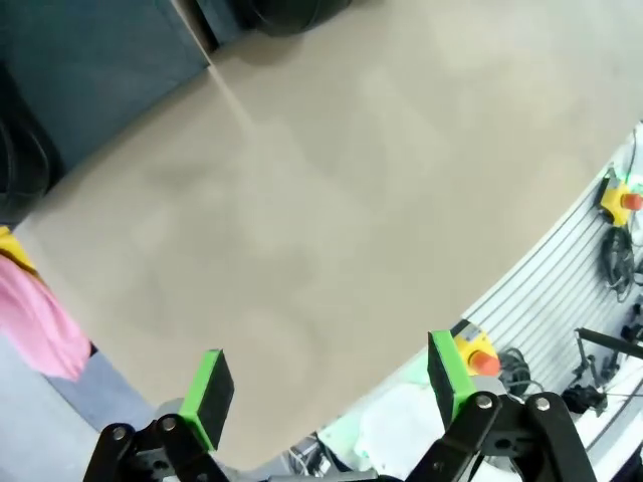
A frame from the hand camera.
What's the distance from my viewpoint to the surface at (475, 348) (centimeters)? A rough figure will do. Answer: 53cm
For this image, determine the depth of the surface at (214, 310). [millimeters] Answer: 338mm
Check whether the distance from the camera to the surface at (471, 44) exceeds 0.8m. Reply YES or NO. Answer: NO
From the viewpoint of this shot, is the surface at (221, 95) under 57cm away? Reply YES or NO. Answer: YES
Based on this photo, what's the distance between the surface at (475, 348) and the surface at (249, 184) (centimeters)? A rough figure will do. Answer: 43cm
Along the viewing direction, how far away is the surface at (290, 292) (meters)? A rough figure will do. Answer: 0.35m
